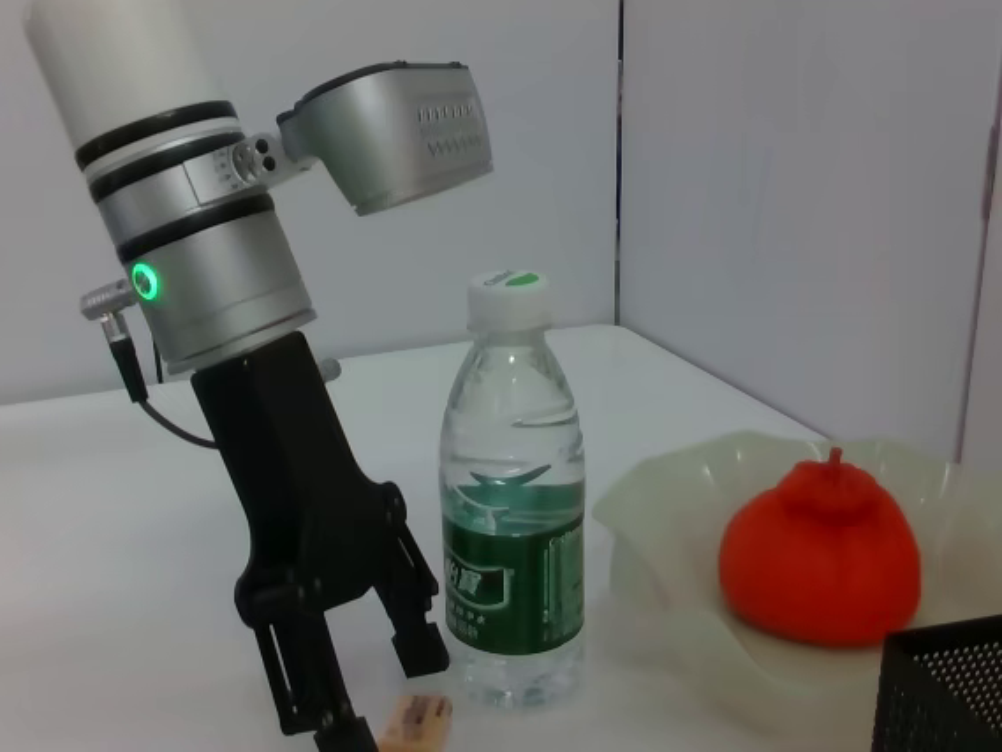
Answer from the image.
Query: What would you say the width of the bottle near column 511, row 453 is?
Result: 5.7 cm.
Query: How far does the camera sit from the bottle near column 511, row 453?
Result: 41.1 cm.
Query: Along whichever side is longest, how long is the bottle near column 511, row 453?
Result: 17.8 cm.
